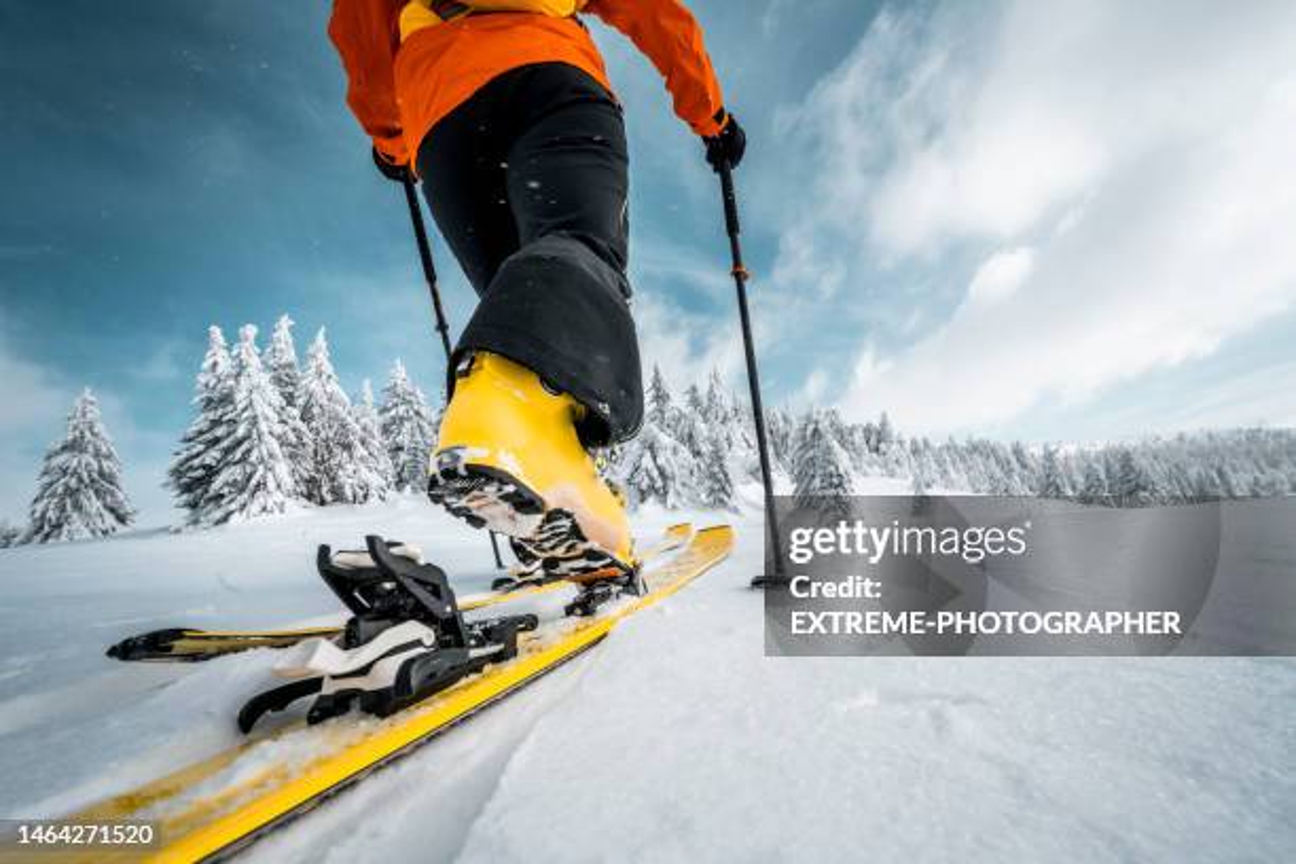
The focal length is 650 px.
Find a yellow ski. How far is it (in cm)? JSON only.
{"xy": [286, 638], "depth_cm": 100.0}
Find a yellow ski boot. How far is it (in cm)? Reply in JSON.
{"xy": [528, 473], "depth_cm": 63.7}
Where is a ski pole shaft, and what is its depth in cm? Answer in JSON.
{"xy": [750, 361], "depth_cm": 151.0}
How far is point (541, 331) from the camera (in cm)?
63.7
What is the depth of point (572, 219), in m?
0.772
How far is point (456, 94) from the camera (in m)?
0.806
